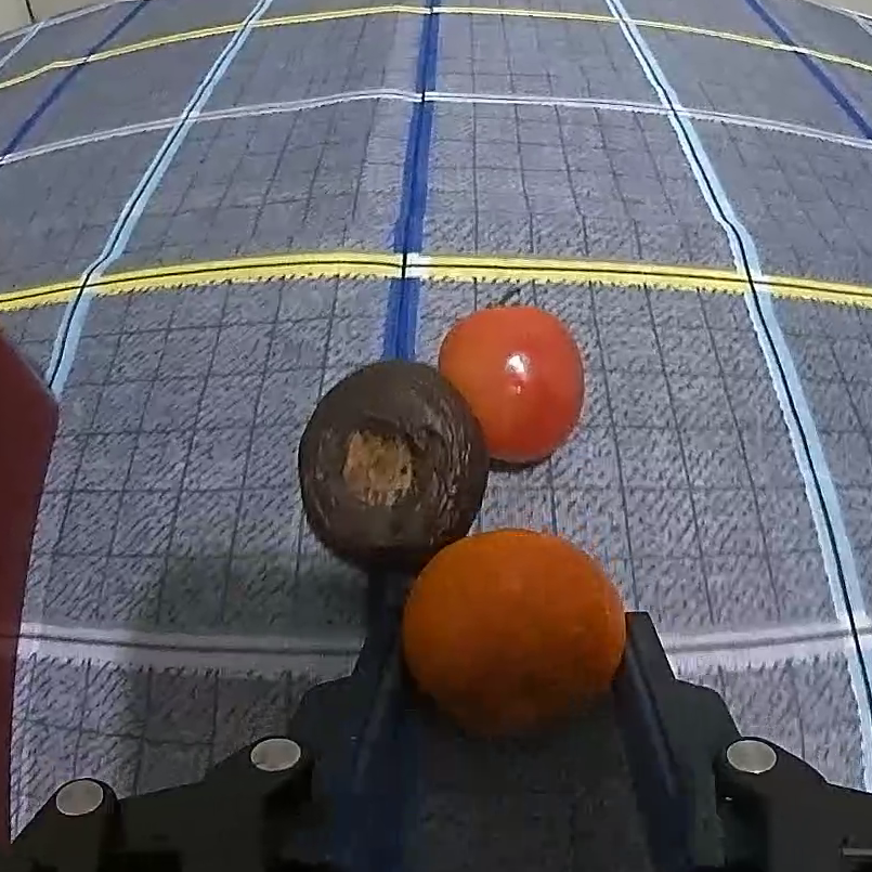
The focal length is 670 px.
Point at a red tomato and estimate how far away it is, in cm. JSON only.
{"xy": [512, 382], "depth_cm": 13.2}
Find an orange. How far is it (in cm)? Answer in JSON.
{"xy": [512, 629], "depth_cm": 9.6}
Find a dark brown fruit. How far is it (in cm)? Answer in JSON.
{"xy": [392, 465], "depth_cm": 12.1}
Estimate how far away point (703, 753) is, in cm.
7.7
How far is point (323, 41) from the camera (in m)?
0.273
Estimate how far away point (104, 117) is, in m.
0.237
